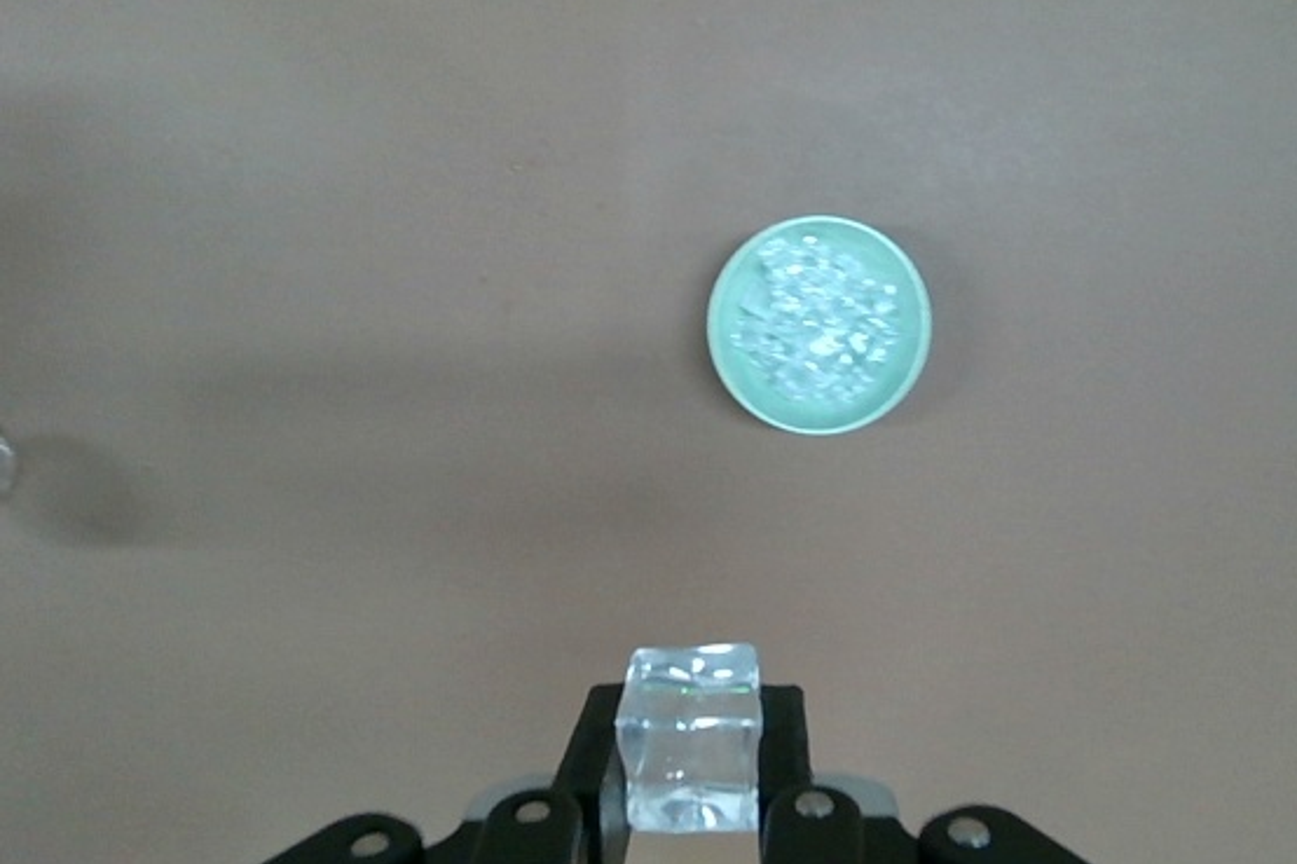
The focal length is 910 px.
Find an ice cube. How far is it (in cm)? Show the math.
Position in the image: (689, 738)
Edge pixels: (688, 647), (688, 834)
Size in the image = 834 - 647 = 187 px
Real size: about 3.0 cm
Depth = focal length * real size / size in the image = 910 * 3.0 / 187 = 14.6 cm
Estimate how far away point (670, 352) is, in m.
0.612
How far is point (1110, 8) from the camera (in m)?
0.565
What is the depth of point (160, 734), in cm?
67.5
